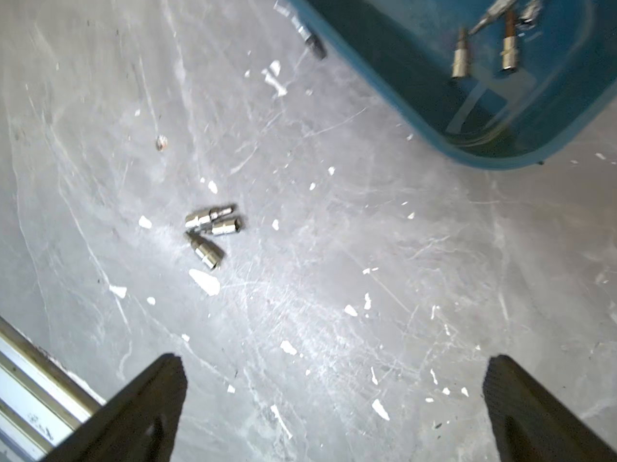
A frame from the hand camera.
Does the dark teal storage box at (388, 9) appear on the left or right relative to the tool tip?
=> right
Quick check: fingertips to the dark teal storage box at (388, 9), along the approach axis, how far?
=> 19.9 centimeters
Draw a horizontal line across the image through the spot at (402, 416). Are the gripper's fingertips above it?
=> yes
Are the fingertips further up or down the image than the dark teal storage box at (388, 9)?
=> down
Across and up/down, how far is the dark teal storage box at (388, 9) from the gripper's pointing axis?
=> 4.0 centimeters to the right; 8.9 centimeters up
